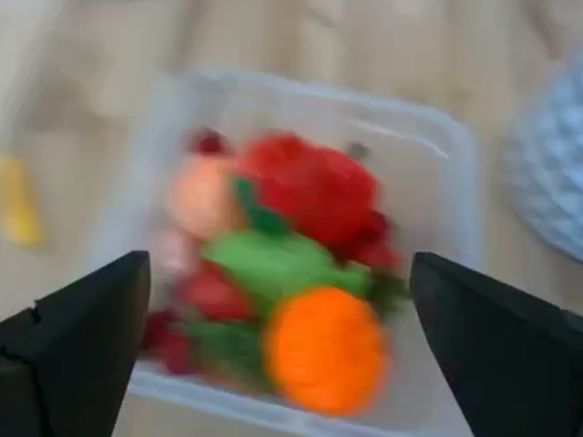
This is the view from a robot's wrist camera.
I need the width of the small red strawberry at 208,292. Measure in m. No need to be exact. 0.02 metres
Depth of the small red strawberry at 208,292 from the viewer? Measure in m. No need to be exact. 0.22 metres
Longest side of the small red strawberry at 208,292 — how long? Measure in m. No need to be exact. 0.03 metres
What is the depth value of the small ribbed orange toy pumpkin at 328,360? Measure in m. No need to be exact. 0.18 metres
Next, the distance between the small ribbed orange toy pumpkin at 328,360 and the small red strawberry at 208,292. Measure in m. No need to be exact. 0.07 metres
